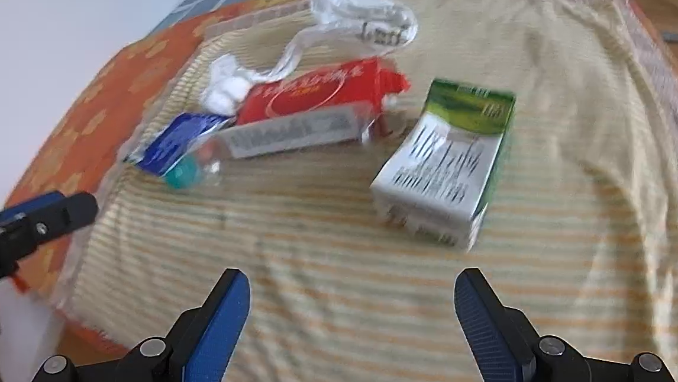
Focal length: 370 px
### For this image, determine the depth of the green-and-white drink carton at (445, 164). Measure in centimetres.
21.2 cm or so.

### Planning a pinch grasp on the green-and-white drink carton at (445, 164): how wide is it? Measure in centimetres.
Somewhere near 6.0 cm.

